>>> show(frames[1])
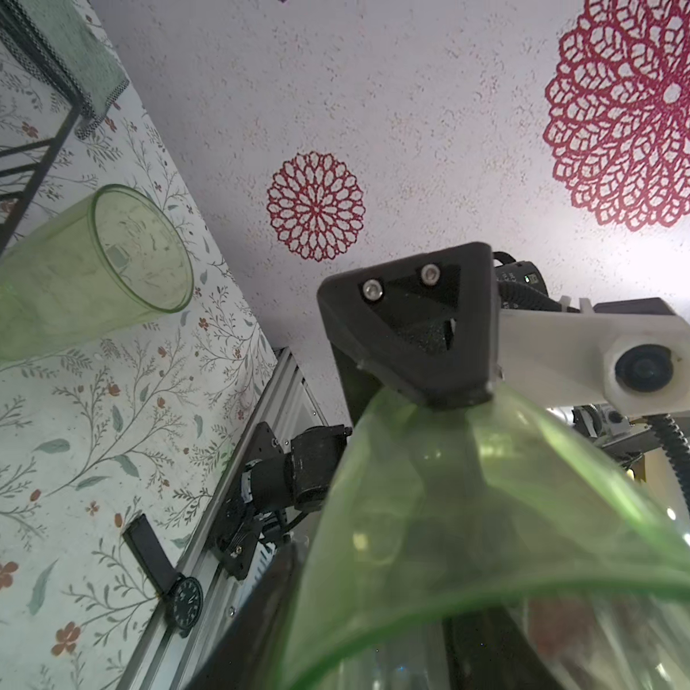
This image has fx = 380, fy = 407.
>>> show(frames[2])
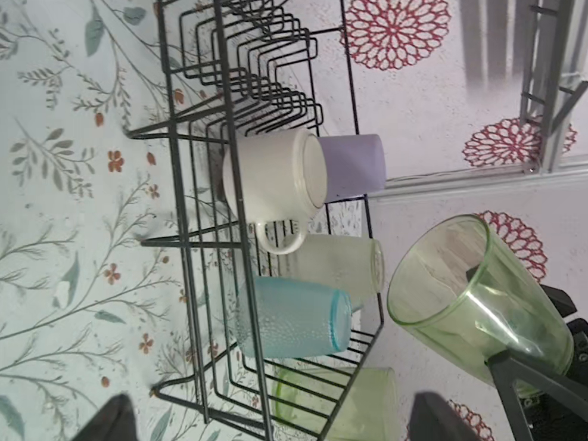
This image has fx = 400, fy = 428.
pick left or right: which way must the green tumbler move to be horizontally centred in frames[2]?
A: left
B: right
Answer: A: left
